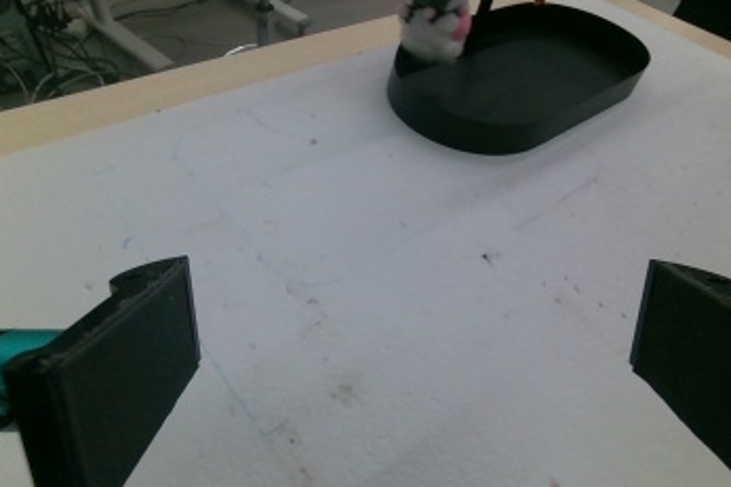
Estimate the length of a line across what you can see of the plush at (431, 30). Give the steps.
Real size ≈ 5.8 cm
Edge pixels: (401, 30), (468, 30)
Apparent size = 468 − 401 = 67 px
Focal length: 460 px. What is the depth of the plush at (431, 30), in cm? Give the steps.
Distance = focal length × real size ÷ apparent size = 460 × 5.8 ÷ 67 = 39.8 cm
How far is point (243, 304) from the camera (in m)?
0.25
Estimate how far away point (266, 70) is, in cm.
41.0
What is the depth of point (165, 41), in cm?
163.6
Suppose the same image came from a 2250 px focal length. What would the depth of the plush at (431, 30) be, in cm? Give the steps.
Distance = focal length × real size ÷ apparent size = 2250 × 5.8 ÷ 67 = 194.8 cm
